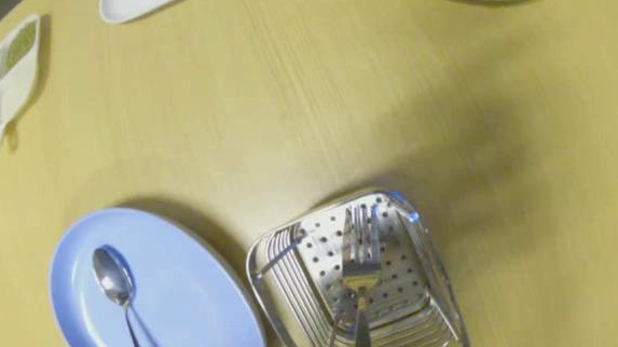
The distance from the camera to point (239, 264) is 245 millimeters.
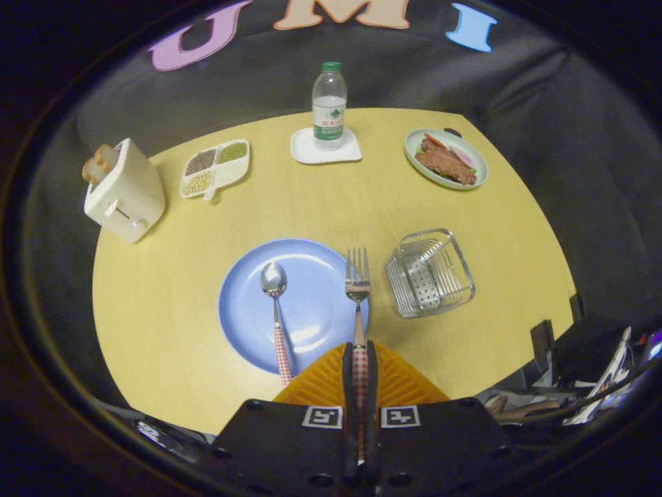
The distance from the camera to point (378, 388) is 81 millimeters.
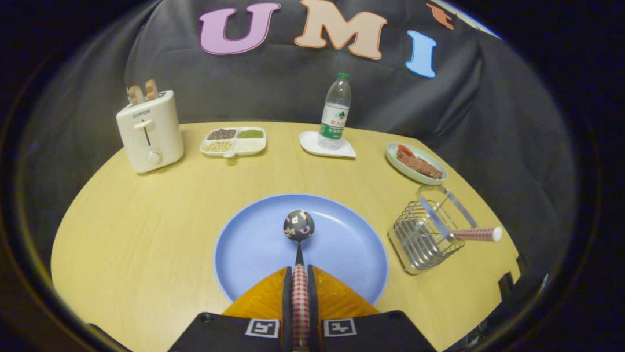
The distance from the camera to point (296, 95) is 670 millimeters.
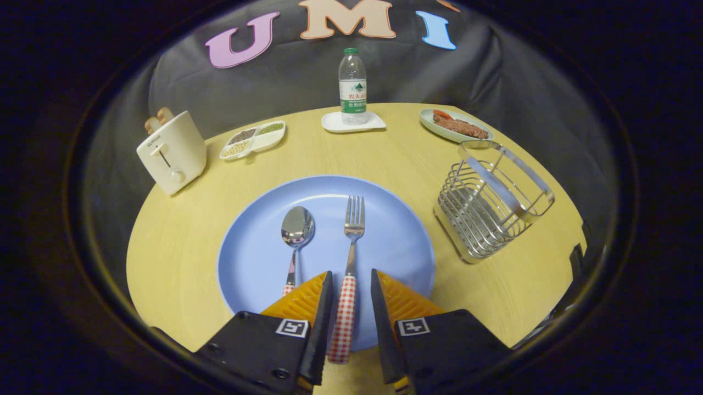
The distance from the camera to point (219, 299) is 127 millimeters.
